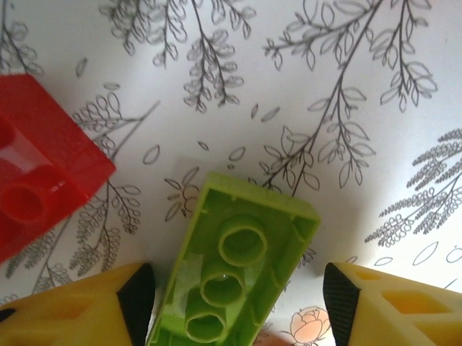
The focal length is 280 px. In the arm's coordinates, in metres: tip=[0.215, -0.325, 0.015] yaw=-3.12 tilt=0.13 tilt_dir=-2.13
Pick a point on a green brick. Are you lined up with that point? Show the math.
Green brick: at (249, 234)
Where the gripper would land: (238, 276)
Gap right in the image: about 0.003 m
Gap up in the image: about 0.020 m
Image right, in the arm's axes = (cos(yaw), sin(yaw)) = (cos(-3.12), sin(-3.12)) = (-1.000, -0.022)
Image up, in the arm's axes = (-sin(yaw), cos(yaw)) = (0.022, -1.000)
Move = gap right * image right + gap up * image up = 0.003 * (-1.000, -0.022) + 0.020 * (0.022, -1.000) = (-0.003, -0.020) m
New position = tip + move = (0.215, -0.325) + (-0.003, -0.020) = (0.212, -0.345) m
Length of the move = sqrt((-0.003)^2 + (-0.020)^2) = 0.02022 m
Lined up (within 0.02 m)? 0.02022 >= 0.02, so no
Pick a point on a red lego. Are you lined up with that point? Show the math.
Red lego: at (53, 169)
Where the gripper would land: (238, 276)
Gap right in the image: about -0.040 m
Gap up in the image: about 0.045 m
Image right, in the arm's axes = (cos(yaw), sin(yaw)) = (cos(-3.12), sin(-3.12)) = (-1.000, -0.022)
Image up, in the arm's axes = (-sin(yaw), cos(yaw)) = (0.022, -1.000)
Move = gap right * image right + gap up * image up = -0.040 * (-1.000, -0.022) + 0.045 * (0.022, -1.000) = (0.041, -0.044) m
New position = tip + move = (0.215, -0.325) + (0.041, -0.044) = (0.256, -0.369) m
Length of the move = sqrt(0.041^2 + (-0.044)^2) = 0.060 m
Lined up (within 0.02 m)? 0.060 >= 0.02, so no
